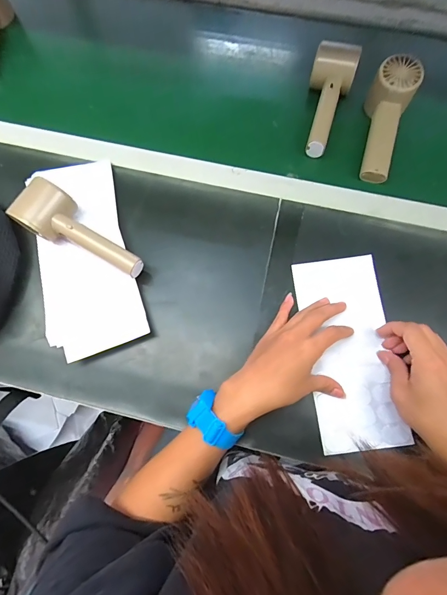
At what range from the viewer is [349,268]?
1.472 feet

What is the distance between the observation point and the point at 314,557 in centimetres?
20.3

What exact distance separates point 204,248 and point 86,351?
191 millimetres

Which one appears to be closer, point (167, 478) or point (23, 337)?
point (167, 478)

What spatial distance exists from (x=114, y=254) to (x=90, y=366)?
139 mm

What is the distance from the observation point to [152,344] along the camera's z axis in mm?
416

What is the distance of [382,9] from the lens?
528 mm

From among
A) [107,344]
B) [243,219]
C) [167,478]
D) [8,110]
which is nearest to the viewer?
[167,478]

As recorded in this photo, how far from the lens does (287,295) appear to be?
407 millimetres

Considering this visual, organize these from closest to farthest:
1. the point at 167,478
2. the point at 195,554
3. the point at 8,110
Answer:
1. the point at 195,554
2. the point at 167,478
3. the point at 8,110

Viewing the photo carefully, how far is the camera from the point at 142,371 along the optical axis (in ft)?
1.335

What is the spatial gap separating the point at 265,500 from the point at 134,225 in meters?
0.346

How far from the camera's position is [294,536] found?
21.9 centimetres

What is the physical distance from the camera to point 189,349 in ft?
1.359

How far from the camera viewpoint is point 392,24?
532 millimetres

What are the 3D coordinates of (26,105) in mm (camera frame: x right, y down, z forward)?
(-322, -313, 551)

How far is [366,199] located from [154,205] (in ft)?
0.915

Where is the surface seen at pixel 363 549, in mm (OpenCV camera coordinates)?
(92, 166, 222)

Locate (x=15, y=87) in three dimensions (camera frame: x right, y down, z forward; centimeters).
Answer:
(-32.8, -33.3, 53.4)

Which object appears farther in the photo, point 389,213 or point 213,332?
point 389,213

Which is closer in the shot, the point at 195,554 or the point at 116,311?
the point at 195,554

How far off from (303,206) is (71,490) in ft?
1.663

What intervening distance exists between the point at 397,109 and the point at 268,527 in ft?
1.608
